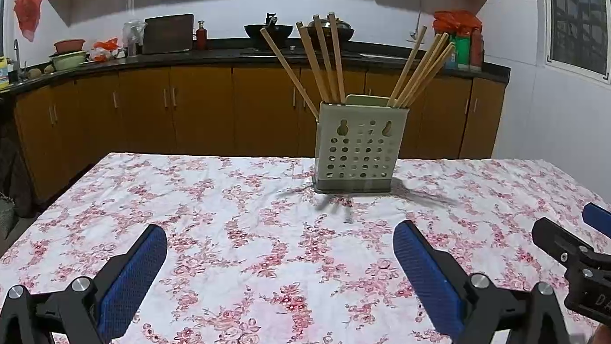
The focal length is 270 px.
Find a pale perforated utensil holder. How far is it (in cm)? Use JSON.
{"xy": [359, 135], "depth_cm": 38.8}
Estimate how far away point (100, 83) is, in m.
1.475
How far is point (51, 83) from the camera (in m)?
1.220
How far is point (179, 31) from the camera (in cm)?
185.7
